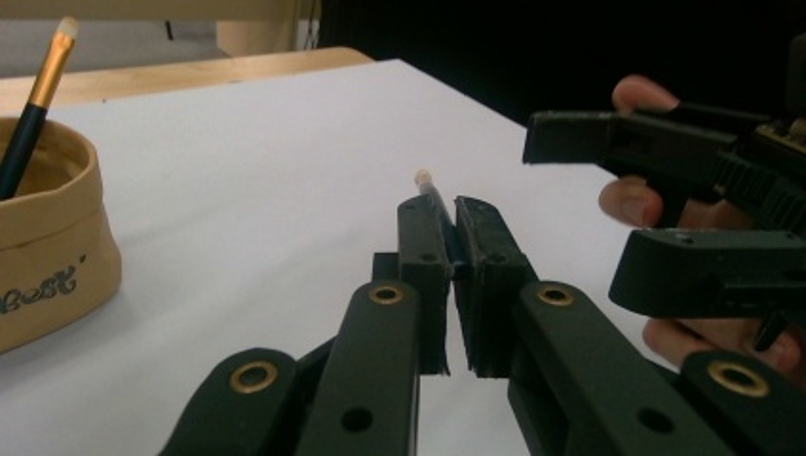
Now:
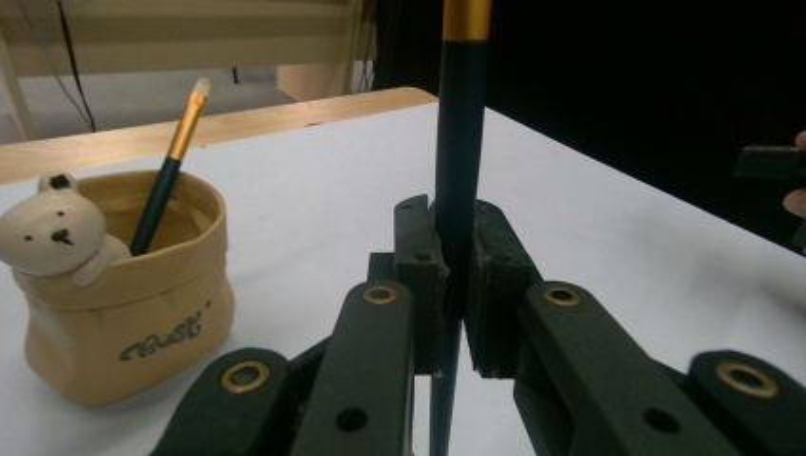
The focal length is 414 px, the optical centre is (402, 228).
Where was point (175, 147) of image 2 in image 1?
[38, 92]
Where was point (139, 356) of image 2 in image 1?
[2, 312]
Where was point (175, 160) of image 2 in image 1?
[39, 107]
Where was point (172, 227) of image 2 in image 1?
[40, 179]
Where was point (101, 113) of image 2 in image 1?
[8, 64]
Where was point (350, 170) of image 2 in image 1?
[268, 129]
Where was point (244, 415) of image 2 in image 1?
on the gripper
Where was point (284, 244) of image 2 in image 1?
[188, 202]
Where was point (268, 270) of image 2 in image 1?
[168, 229]
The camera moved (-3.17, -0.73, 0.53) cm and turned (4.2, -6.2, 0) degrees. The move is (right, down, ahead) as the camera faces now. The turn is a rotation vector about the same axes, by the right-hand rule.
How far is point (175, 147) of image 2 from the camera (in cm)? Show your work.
In image 1: (38, 92)
Lens distortion: small
With the camera's turn undone = (38, 92) rotated by (-4.2, 6.2, 0) degrees = (117, 134)
Disparity in x = 117 - 175 = -58 px
Pixels from centre = 117 - 402 = -285 px
Depth = (focal length * move right - pixels from centre * move ahead) / disparity = (414 * (-3.17) - (-285) * 0.53) / (-58) = (-1312.38 - (-151.05)) / (-58) = -1161.33 / (-58) = 20.0 cm
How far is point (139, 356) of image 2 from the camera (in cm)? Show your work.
In image 1: (2, 312)
Lens distortion: small
With the camera's turn undone = (2, 312) rotated by (-4.2, 6.2, 0) degrees = (75, 335)
Disparity in x = 75 - 139 = -64 px
Pixels from centre = 75 - 402 = -327 px
Depth = (focal length * move right - pixels from centre * move ahead) / disparity = (414 * (-3.17) - (-327) * 0.53) / (-64) = (-1312.38 - (-173.31)) / (-64) = -1139.07 / (-64) = 17.8 cm
